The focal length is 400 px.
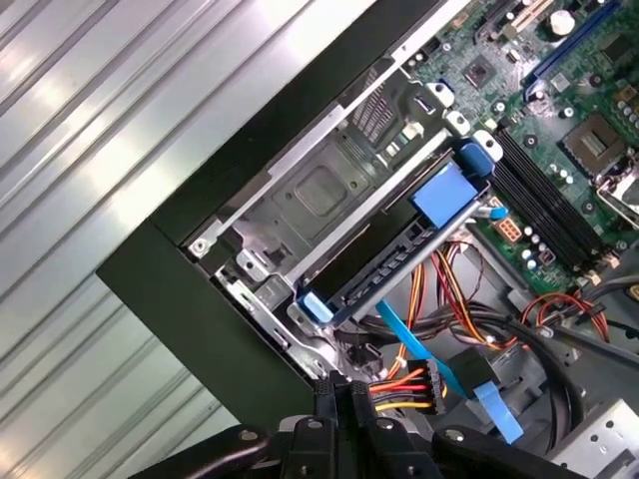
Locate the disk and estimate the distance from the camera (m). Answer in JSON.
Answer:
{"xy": [391, 257], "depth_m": 0.197}

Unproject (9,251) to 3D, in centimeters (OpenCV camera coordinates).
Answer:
(-27.7, 0.6, 34.9)

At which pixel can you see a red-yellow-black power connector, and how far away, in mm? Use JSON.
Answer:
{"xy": [429, 387], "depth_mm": 169}

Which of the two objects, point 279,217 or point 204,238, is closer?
point 204,238

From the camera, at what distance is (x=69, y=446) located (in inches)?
14.02

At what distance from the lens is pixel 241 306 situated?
18.4 centimetres

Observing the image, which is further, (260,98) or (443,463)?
(260,98)

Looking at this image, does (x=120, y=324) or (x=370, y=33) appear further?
(x=120, y=324)

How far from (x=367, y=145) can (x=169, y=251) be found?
21.0cm

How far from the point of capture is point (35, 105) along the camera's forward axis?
1.116ft

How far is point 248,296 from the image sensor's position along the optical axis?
0.596ft

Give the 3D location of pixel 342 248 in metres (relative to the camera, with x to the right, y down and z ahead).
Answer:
(0.012, 0.002, 0.196)

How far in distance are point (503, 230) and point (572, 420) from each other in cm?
14.7

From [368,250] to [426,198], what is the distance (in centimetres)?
3.8

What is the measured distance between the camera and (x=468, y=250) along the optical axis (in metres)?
0.34

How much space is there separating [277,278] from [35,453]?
33.5 cm

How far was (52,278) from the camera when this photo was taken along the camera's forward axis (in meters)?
0.35

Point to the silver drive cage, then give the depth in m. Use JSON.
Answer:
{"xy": [318, 192], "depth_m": 0.344}

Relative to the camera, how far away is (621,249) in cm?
33.4

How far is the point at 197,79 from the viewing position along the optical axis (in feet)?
1.13
